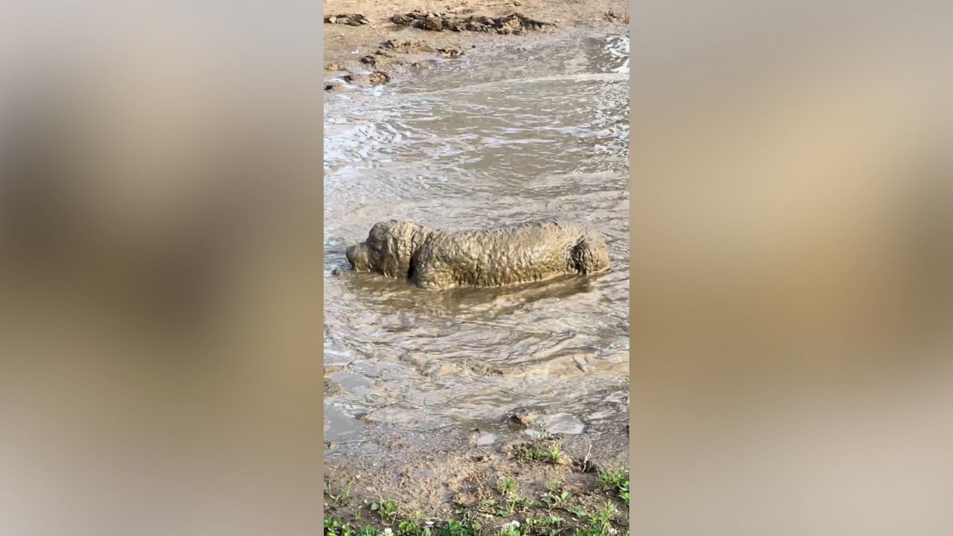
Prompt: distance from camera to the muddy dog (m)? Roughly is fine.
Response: about 4.0 meters

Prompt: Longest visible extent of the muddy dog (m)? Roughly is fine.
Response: about 0.9 meters

